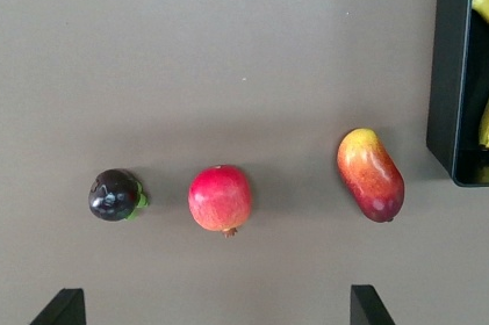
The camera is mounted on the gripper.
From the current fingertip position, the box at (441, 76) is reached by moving 22.9 cm right, 8.9 cm up and 35.5 cm forward.
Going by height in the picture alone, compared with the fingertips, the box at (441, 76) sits higher.
